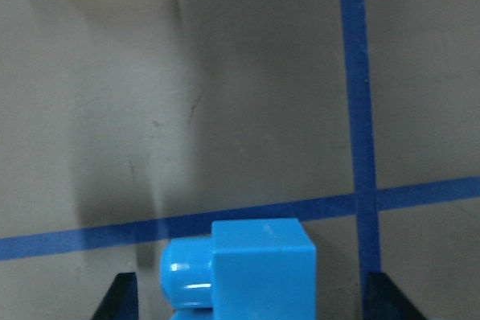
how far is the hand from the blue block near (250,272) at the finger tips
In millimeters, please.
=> I estimate 27 mm.
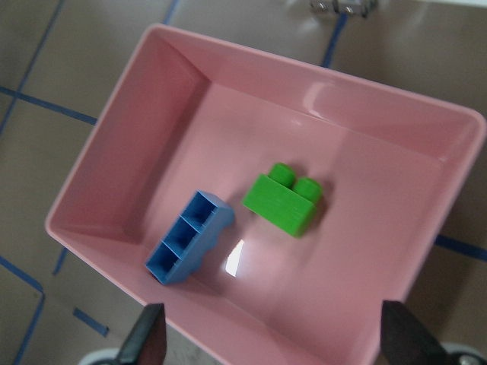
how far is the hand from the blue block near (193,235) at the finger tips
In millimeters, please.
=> I estimate 228 mm.
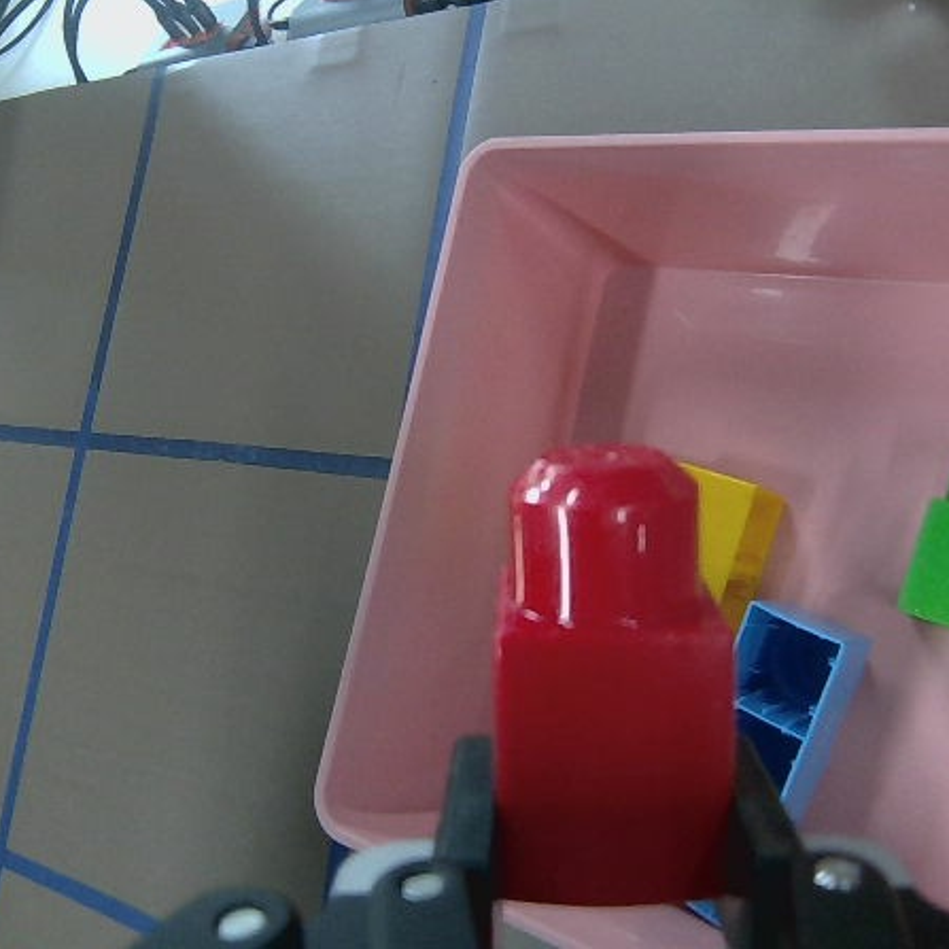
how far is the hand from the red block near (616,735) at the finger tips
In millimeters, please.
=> I estimate 29 mm.
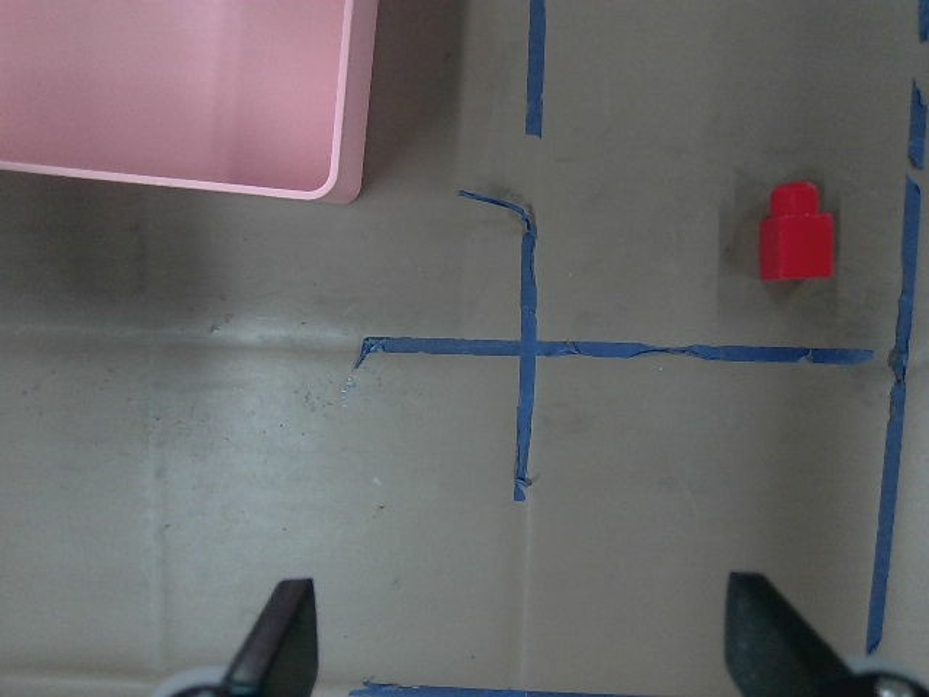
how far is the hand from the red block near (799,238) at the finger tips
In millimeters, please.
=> I estimate 322 mm.
